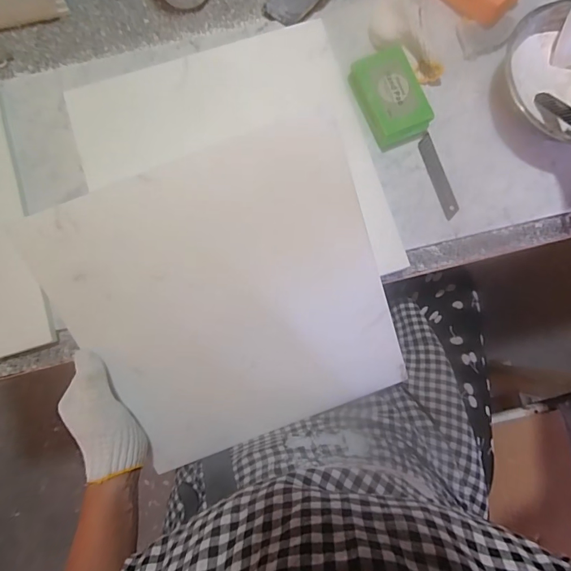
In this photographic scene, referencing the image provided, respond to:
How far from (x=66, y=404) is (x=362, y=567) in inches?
12.36

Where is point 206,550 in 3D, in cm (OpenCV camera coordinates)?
(-4.8, 16.0, 24.3)

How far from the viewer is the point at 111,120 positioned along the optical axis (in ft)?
1.439

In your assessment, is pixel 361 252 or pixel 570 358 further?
pixel 570 358

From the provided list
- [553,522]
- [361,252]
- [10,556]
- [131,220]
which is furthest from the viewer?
[10,556]

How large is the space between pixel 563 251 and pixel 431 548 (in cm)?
120.6

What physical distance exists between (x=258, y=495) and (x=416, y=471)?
0.685ft

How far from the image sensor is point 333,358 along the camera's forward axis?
1.447ft

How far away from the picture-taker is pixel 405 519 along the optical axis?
0.771 feet

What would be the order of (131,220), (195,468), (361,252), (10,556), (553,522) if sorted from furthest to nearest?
(10,556), (553,522), (195,468), (361,252), (131,220)

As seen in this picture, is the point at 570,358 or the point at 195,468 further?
the point at 570,358

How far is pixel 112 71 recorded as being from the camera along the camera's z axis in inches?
18.51

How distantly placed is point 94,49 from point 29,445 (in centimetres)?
116.4

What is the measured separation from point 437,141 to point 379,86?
93mm

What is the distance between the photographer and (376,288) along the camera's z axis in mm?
416

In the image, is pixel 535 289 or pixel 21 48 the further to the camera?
pixel 535 289

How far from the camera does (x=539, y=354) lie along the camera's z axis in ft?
4.095

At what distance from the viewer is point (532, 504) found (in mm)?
539

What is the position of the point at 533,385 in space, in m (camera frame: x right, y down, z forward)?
(0.450, 0.181, 0.728)

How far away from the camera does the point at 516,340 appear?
4.230 ft

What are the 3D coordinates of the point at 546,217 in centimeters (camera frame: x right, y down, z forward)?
(29.3, -7.7, 45.2)

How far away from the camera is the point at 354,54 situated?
0.464 m

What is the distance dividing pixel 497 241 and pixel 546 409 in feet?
0.886
